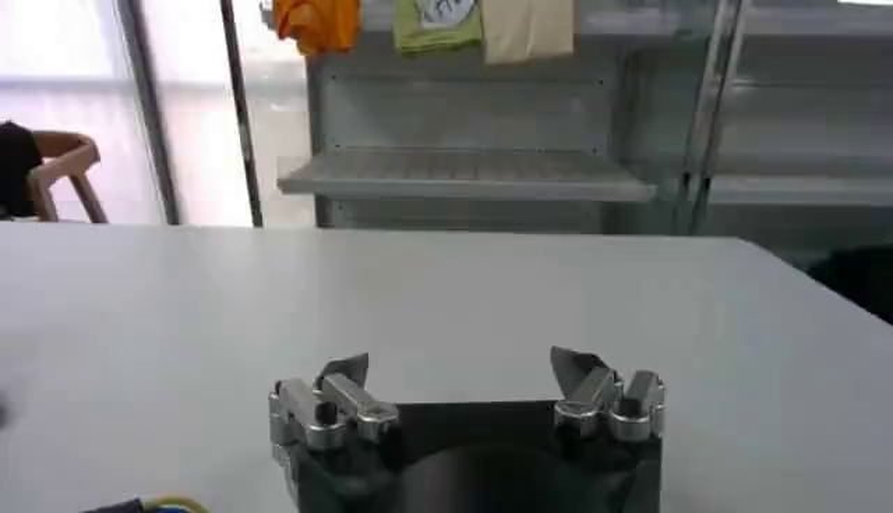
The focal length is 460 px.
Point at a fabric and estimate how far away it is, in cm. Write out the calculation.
Position in the image: (528, 25)
Opposite edges: (484, 32), (574, 32)
Span in pixels = 574 - 484 = 90 px
Real span ≈ 18.7 cm
Distance = focal length · real span / span in pixels = 460 · 18.7 / 90 = 95.6 cm
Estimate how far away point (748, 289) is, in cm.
44.8
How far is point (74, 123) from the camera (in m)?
1.732
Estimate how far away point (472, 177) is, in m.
1.113
